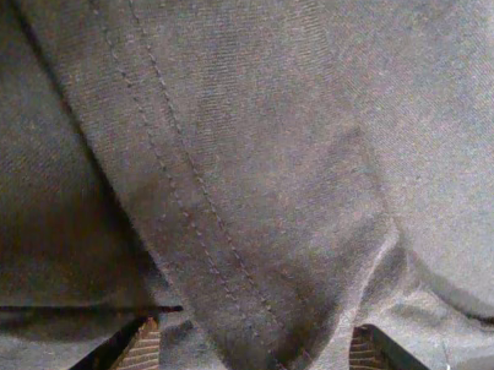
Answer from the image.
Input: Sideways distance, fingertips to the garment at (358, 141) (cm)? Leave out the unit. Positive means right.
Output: 3.1
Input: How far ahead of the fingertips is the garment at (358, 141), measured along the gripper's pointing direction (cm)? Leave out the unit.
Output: 4.6
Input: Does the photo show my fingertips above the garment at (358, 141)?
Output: no
